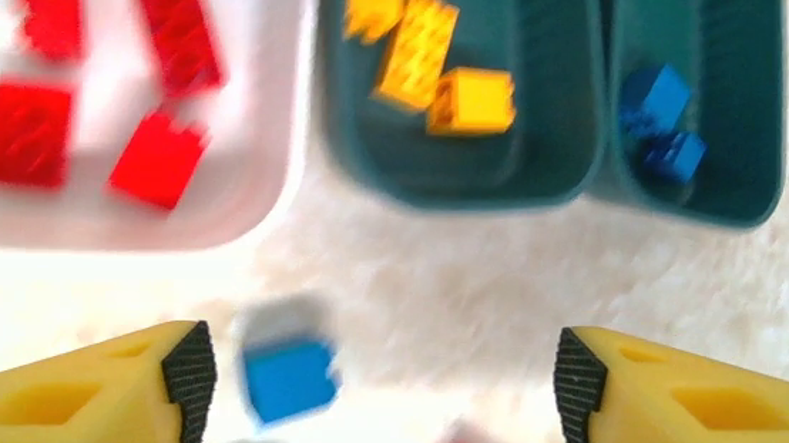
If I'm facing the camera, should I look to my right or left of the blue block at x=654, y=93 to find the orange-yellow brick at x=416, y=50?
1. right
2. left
1.
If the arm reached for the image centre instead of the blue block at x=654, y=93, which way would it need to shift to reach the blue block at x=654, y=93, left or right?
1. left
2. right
2.
